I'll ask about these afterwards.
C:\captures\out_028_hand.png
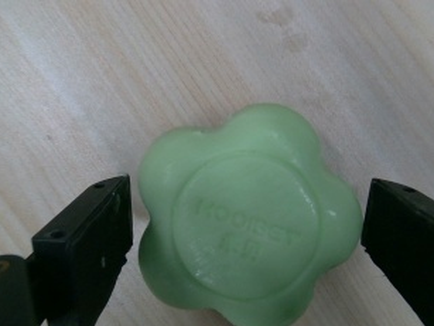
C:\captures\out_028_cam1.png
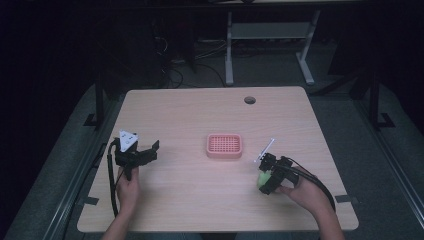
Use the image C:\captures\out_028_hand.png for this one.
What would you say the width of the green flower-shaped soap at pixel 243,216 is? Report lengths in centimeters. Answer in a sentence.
The real width of the green flower-shaped soap at pixel 243,216 is roughly 5.9 centimeters.
